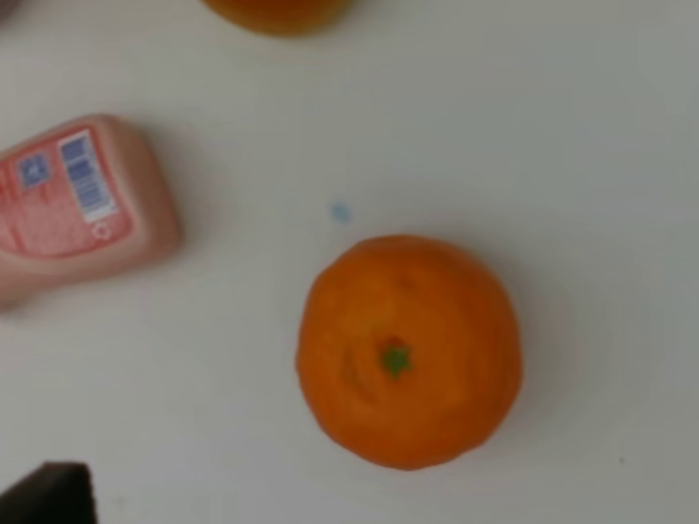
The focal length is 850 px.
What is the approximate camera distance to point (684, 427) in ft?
0.964

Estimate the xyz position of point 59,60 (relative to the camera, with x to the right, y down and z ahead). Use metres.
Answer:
(-0.110, -0.076, 0.337)

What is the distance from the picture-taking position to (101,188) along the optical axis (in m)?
0.289

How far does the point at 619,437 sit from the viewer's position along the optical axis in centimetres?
29.6

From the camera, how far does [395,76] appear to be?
0.320 meters

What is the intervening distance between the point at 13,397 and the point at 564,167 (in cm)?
21.9

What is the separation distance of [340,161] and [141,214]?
0.075 metres

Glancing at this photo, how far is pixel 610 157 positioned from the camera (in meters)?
0.307

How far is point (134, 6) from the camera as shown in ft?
1.102

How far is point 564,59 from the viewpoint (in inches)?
12.33

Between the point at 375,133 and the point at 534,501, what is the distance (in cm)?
14.5

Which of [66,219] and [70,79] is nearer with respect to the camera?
[66,219]

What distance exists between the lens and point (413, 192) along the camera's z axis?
31.4 cm

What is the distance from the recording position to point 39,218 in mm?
290

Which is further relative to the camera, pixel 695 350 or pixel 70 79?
pixel 70 79

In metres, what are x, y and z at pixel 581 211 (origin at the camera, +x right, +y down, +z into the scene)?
(0.084, -0.018, 0.306)

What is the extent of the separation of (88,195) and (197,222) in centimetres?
4.5

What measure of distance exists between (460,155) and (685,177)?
8.0 cm

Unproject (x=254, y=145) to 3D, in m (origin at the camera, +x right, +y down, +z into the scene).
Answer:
(-0.036, -0.043, 0.324)

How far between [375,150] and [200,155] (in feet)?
0.216
